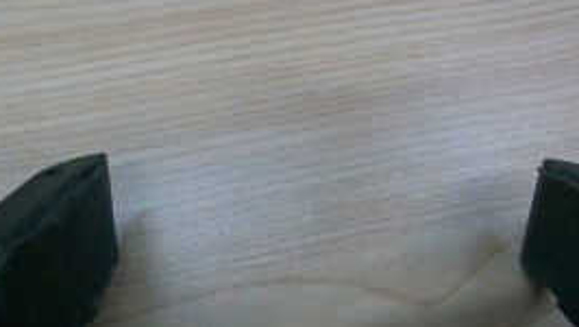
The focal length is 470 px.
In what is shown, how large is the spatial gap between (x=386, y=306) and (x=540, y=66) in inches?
2.94

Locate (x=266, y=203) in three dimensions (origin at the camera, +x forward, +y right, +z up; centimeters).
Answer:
(10.6, -0.5, -0.9)

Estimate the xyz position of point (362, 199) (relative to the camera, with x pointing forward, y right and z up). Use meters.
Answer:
(0.107, 0.016, -0.008)

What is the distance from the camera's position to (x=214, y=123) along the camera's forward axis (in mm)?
114

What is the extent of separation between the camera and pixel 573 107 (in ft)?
0.39

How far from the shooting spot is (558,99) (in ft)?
0.39

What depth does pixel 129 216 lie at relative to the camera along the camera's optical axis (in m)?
0.10

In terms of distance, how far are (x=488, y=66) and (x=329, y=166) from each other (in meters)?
0.05

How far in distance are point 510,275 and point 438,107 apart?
4.2cm

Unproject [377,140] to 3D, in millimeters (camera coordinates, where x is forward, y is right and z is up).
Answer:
(113, 21, 5)

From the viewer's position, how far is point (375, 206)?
10.6cm

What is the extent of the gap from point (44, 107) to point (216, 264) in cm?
5.9

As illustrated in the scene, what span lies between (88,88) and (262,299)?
68 mm

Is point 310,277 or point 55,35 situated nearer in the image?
point 310,277

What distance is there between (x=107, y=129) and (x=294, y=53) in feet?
0.17

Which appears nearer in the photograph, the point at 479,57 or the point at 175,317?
the point at 175,317

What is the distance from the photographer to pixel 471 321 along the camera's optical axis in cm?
9.5

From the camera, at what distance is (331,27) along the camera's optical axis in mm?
127

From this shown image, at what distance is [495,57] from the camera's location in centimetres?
12.3

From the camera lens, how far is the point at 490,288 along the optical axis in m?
0.10
